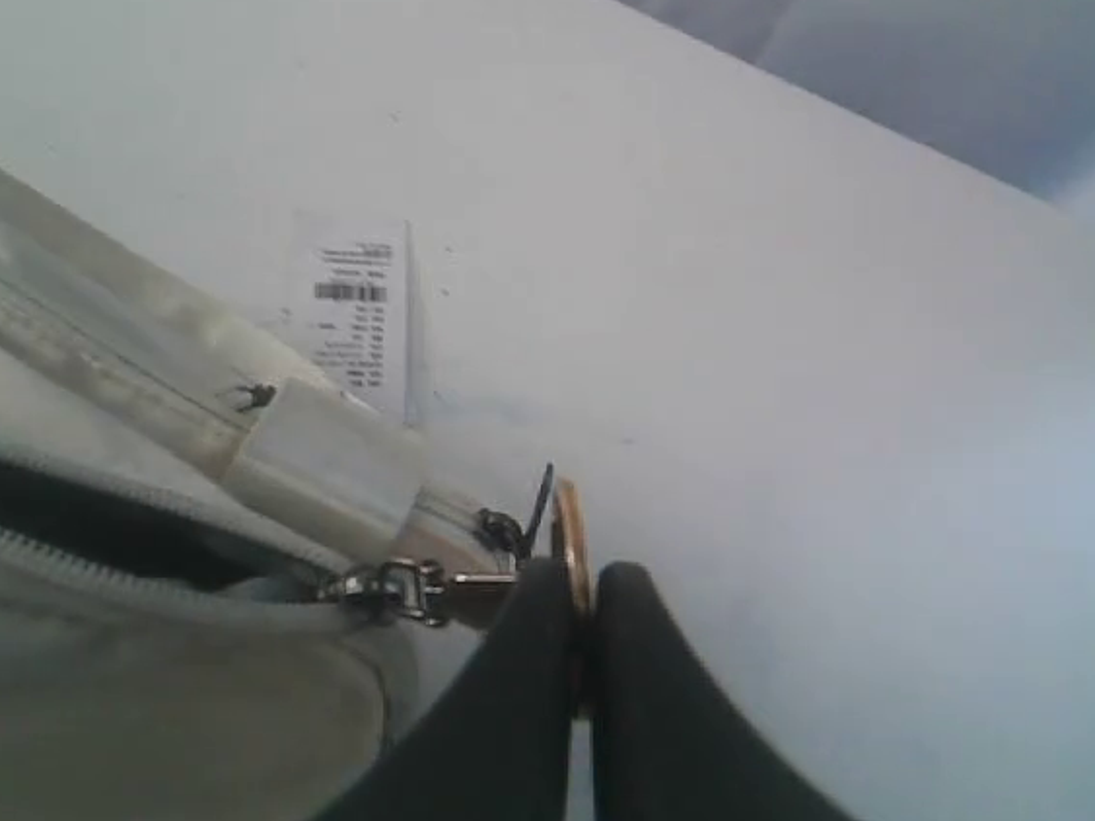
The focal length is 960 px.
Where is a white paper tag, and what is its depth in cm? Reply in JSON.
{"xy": [345, 316], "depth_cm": 41.8}
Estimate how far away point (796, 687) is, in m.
0.408
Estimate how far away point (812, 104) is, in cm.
54.8
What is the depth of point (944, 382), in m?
0.494
